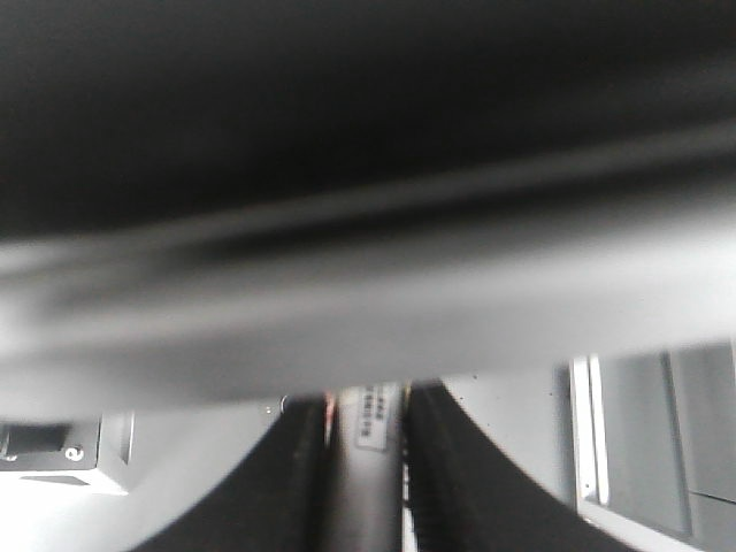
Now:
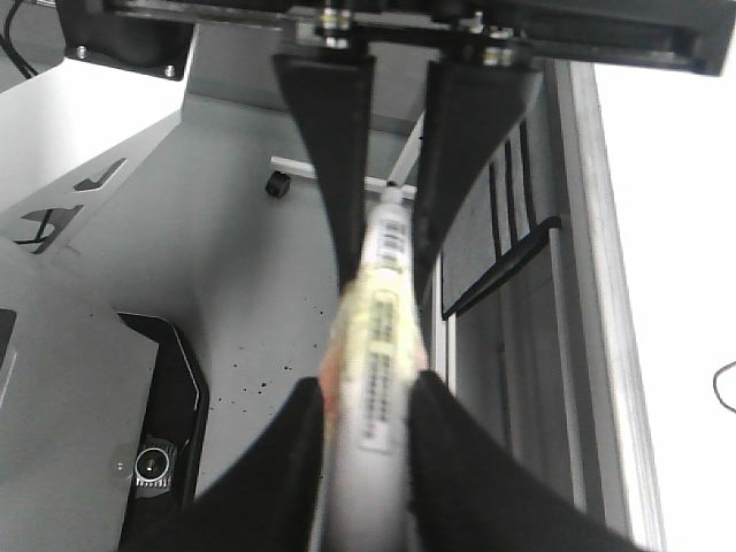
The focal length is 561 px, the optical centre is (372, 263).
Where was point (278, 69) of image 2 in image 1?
moved
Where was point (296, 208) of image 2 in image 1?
hidden
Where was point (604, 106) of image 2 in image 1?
out of view
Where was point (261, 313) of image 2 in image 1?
hidden
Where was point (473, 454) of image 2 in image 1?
on the gripper
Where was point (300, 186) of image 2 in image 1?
hidden
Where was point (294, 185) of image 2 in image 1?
hidden
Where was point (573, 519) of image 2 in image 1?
on the gripper
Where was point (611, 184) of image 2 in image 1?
out of view
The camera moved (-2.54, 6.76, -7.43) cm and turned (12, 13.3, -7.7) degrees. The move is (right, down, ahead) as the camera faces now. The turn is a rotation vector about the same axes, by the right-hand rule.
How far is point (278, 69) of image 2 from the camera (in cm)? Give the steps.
In image 1: it moved, so can't triangulate
Depth by eye ≈ 13.0 cm
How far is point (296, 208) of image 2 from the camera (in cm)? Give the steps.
In image 1: hidden, so can't triangulate
Depth by eye ≈ 126.4 cm
